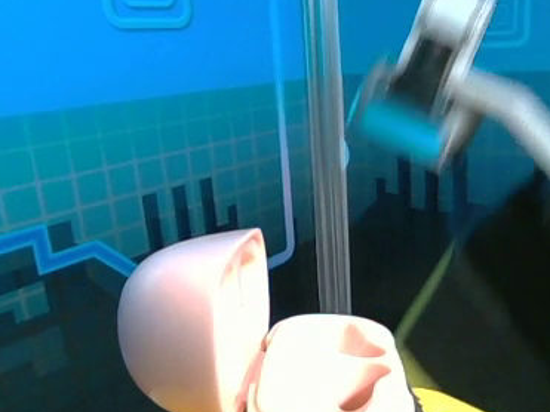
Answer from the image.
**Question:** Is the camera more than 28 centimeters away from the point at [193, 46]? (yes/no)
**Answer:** Yes.

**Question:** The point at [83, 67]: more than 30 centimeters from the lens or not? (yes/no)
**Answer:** Yes.

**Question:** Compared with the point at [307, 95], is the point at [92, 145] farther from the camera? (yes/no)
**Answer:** No.

